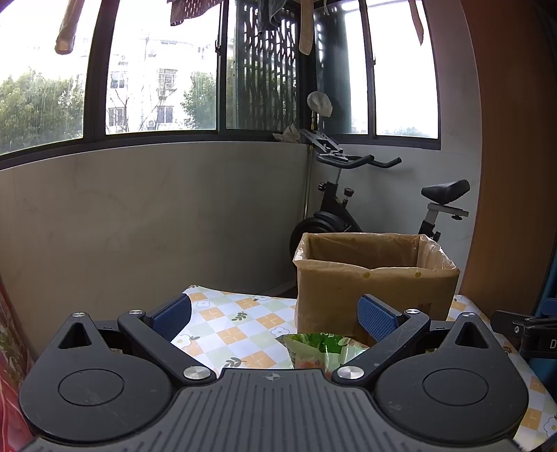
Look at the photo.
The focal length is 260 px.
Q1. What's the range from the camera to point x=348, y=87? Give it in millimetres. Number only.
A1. 1611

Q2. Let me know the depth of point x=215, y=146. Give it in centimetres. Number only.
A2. 127.9

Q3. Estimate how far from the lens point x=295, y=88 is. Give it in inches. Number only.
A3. 72.4

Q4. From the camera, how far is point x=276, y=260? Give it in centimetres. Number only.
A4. 176.4

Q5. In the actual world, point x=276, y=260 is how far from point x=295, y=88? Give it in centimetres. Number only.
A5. 135.2

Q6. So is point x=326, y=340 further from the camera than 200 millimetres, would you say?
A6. Yes

